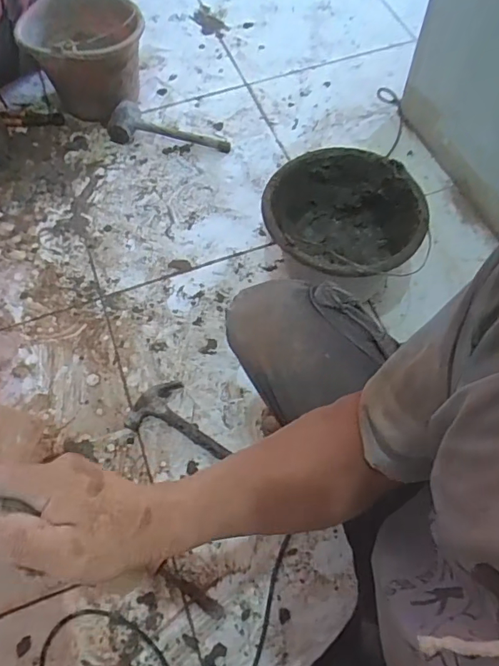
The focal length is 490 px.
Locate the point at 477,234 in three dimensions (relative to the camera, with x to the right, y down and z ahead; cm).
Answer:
(48.3, -20.9, 104.9)

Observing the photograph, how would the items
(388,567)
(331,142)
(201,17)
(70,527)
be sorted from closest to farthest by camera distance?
(70,527) < (388,567) < (331,142) < (201,17)

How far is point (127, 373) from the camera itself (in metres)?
0.934

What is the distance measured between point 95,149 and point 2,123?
0.799 feet

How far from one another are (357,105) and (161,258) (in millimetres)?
653

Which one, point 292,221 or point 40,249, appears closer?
point 292,221

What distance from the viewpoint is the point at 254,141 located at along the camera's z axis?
1189 millimetres

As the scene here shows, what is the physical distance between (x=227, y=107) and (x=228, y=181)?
0.239 metres

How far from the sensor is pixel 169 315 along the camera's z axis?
3.244 ft

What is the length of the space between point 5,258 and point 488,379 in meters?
1.051

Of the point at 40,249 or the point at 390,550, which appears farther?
the point at 40,249

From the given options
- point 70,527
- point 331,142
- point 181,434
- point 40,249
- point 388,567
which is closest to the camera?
point 70,527

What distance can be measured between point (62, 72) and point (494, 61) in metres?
0.941

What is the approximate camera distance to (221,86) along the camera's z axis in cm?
127.4

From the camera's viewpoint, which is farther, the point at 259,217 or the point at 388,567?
the point at 259,217

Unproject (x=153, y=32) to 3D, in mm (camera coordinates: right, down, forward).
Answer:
(-268, -839, 1381)

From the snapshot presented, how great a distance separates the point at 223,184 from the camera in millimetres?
1136

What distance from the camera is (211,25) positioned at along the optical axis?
1387mm

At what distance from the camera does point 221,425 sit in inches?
34.74

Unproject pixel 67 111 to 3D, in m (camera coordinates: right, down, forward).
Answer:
(-0.467, -0.570, 1.271)

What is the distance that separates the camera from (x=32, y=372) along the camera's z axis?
0.940 meters

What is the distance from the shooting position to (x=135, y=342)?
3.146 ft

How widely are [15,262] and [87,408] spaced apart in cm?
38.8
